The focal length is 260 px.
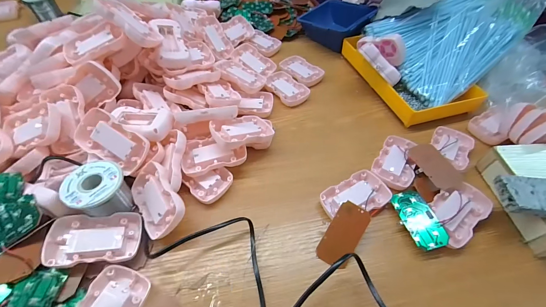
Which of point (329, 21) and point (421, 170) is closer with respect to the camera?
point (421, 170)

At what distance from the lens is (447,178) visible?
1.118ft

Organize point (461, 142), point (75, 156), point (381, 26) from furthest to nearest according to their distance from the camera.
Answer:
point (381, 26) → point (461, 142) → point (75, 156)

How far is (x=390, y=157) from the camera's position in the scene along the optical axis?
37.9 cm

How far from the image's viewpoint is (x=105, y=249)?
11.13 inches

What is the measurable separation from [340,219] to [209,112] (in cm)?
21.6

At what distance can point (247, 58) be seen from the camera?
51.7 centimetres

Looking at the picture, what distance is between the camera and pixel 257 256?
29.9 centimetres

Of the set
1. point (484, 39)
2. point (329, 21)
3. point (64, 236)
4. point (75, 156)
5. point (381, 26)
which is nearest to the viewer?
point (64, 236)

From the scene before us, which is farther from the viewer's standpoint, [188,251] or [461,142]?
[461,142]

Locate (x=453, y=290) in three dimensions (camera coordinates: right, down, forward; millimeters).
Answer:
(196, 149, 281)

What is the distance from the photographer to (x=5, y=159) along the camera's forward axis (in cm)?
32.6

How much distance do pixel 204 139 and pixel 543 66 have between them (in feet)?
1.887

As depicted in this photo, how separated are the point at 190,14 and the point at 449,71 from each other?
501 millimetres

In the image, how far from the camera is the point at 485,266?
293 mm

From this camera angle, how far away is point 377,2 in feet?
1.782

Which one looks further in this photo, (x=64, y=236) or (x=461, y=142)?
(x=461, y=142)

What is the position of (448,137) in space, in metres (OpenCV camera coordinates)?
(0.269, -0.024, 0.396)

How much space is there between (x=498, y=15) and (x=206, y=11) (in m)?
0.557

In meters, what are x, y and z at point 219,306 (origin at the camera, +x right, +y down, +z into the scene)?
(-0.056, 0.158, 0.268)

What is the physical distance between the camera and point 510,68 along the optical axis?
1.467 ft

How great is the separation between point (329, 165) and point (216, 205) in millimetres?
172

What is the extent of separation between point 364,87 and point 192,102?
1.053 ft
